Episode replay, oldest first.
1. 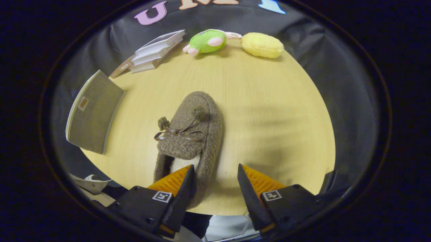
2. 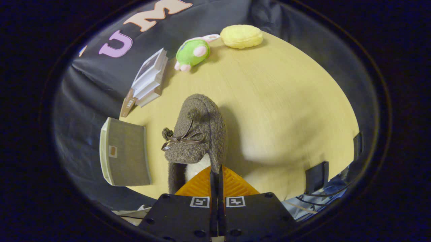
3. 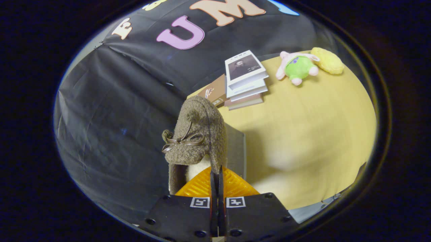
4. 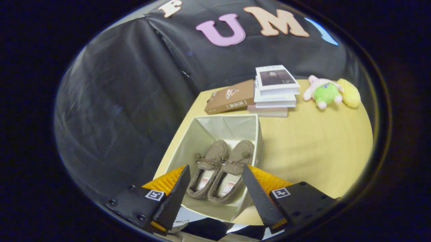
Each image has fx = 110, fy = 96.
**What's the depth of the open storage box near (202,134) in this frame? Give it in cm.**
36.7

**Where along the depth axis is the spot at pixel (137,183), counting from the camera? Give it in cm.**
49.0

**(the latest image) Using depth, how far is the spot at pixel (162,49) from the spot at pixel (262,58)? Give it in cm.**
79.2

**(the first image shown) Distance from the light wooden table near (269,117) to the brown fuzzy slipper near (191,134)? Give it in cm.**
16.2

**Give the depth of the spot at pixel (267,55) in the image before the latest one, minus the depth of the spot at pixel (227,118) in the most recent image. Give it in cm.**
25.8

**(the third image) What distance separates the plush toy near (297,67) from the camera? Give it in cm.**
26.5

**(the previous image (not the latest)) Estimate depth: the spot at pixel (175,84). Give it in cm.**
91.2

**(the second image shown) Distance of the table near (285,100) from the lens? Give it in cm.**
21.3

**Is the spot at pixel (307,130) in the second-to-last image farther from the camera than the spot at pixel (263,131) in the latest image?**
No

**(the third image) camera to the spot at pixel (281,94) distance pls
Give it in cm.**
37.4

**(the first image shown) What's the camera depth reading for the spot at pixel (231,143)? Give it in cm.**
20.3

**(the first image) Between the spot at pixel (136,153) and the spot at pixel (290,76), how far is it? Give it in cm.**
50.9

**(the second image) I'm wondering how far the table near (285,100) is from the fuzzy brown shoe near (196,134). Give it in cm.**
21.2

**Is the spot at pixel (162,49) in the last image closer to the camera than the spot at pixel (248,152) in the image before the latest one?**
No

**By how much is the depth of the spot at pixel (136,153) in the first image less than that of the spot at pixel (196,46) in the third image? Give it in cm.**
36.0

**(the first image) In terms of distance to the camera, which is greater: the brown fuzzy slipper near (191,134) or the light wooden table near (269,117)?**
light wooden table

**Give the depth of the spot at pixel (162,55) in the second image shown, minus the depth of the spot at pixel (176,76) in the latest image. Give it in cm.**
-36.5

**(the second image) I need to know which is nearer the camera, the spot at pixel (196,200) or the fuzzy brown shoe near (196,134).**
spot at pixel (196,200)

